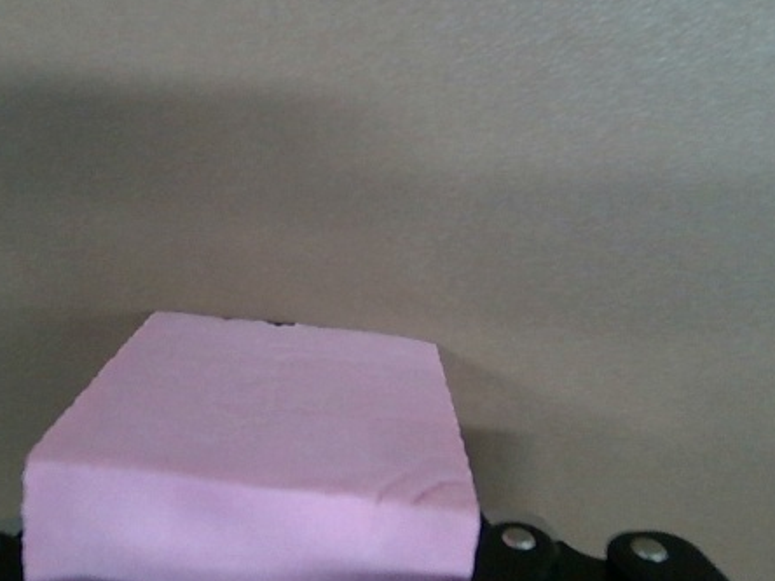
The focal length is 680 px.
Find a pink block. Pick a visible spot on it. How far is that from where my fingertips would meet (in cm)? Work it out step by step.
Where the fingertips would meet: pixel (272, 459), depth: about 16.4 cm
Pink block: pixel (248, 473), depth: about 9.6 cm
Ahead = object depth - fingertip depth = 9.6 - 16.4 = -6.8 cm
Right of the fingertips: about 0.1 cm
Down from the fingertips: about -2.3 cm
Total distance = sqrt(ahead^2 + right^2 + down^2) = sqrt((-6.8)^2 + 0.1^2 + (-2.3)^2) = 7.2 cm
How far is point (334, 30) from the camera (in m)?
0.132
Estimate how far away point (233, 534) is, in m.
0.095
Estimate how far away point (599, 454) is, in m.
0.149
